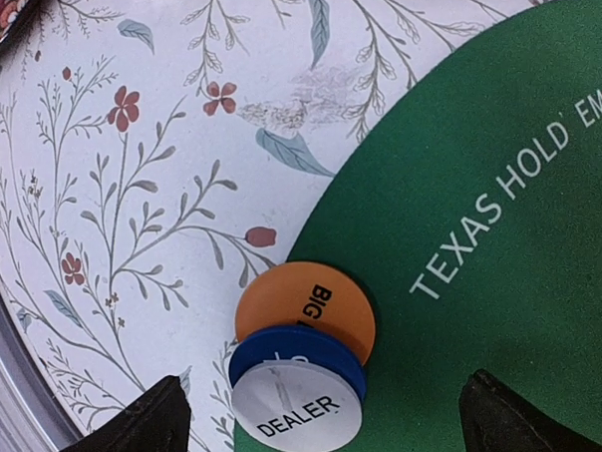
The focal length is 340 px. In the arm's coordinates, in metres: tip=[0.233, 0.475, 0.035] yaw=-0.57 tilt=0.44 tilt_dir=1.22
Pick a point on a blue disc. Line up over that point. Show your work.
Blue disc: pixel (300, 343)
Going straight down, the gripper lands at: (327, 384)
Gap right in the picture ≈ -0.009 m
Gap up in the picture ≈ 0.013 m
Picture right, in the arm's axes = (cos(yaw), sin(yaw)) = (cos(-0.57), sin(-0.57)) = (0.842, -0.540)
Picture up, in the arm's axes = (-sin(yaw), cos(yaw)) = (0.540, 0.842)
Move = gap right · picture right + gap up · picture up = -0.009 · (0.842, -0.540) + 0.013 · (0.540, 0.842) = (-0.001, 0.016) m
Goal = tip + move = (0.233, 0.475) + (-0.001, 0.016) = (0.232, 0.491) m
Distance to move = √((-0.001)² + 0.016²) = 0.016 m
Lined up to begin with (within 0.02 m)? 0.016 < 0.02, so yes
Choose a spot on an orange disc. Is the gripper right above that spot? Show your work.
Orange disc: pixel (304, 293)
Going straight down, the gripper lands at: (327, 384)
Gap right in the picture ≈ -0.008 m
Gap up in the picture ≈ 0.028 m
Picture right, in the arm's axes = (cos(yaw), sin(yaw)) = (cos(-0.57), sin(-0.57)) = (0.842, -0.540)
Picture up, in the arm's axes = (-sin(yaw), cos(yaw)) = (0.540, 0.842)
Move = gap right · picture right + gap up · picture up = -0.008 · (0.842, -0.540) + 0.028 · (0.540, 0.842) = (0.008, 0.028) m
Goal = tip + move = (0.233, 0.475) + (0.008, 0.028) = (0.241, 0.503) m
Distance to move = √(0.008² + 0.028²) = 0.029 m
Lined up (within 0.02 m)? 0.029 ≥ 0.02, so no
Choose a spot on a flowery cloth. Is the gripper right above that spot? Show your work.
Flowery cloth: pixel (180, 125)
Going straight down, the gripper lands at: (327, 384)
Gap right in the picture ≈ -0.056 m
Gap up in the picture ≈ 0.090 m
Picture right, in the arm's axes = (cos(yaw), sin(yaw)) = (cos(-0.57), sin(-0.57)) = (0.842, -0.540)
Picture up, in the arm's axes = (-sin(yaw), cos(yaw)) = (0.540, 0.842)
Move = gap right · picture right + gap up · picture up = -0.056 · (0.842, -0.540) + 0.090 · (0.540, 0.842) = (0.001, 0.106) m
Goal = tip + move = (0.233, 0.475) + (0.001, 0.106) = (0.234, 0.581) m
Distance to move = √(0.001² + 0.106²) = 0.106 m
Lined up (within 0.02 m)? 0.106 ≥ 0.02, so no
